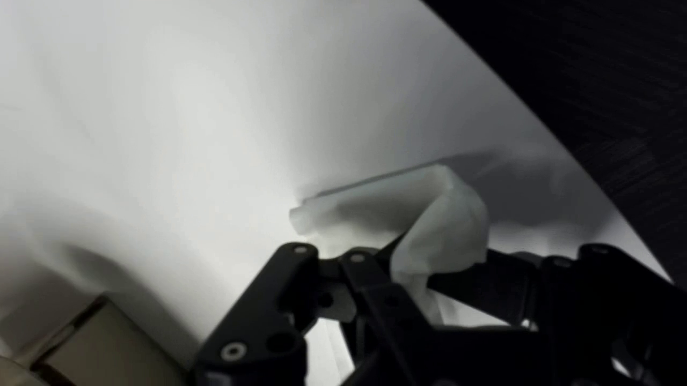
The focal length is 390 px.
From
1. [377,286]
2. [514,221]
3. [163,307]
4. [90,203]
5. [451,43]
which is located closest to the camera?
[377,286]

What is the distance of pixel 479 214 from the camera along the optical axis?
5.35 inches

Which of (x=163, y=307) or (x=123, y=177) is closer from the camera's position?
(x=123, y=177)

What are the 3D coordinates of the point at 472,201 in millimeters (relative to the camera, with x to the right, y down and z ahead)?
(44, 2, 137)

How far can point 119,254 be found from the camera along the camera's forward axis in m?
0.19

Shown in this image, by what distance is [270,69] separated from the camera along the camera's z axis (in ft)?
0.48

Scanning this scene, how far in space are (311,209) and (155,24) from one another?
0.09 meters

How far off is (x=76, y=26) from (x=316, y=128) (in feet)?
0.32

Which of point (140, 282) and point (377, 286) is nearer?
point (377, 286)

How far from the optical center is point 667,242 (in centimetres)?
93.1

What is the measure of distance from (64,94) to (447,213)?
0.16m

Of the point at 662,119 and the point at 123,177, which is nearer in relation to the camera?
the point at 123,177

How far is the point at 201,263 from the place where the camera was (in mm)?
187

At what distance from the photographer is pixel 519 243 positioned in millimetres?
164

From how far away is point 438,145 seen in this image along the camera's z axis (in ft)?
0.49

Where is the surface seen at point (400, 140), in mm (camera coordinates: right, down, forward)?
(21, -21, 151)

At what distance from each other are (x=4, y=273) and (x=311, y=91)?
0.19 metres

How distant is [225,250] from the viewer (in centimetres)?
18.3

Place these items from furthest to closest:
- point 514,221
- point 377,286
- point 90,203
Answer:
point 90,203 → point 514,221 → point 377,286

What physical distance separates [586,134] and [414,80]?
2.851 feet

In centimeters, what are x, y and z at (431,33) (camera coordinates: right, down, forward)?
(2.9, -5.5, 13.4)

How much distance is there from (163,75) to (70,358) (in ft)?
0.42

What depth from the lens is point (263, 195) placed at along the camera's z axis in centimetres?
16.8
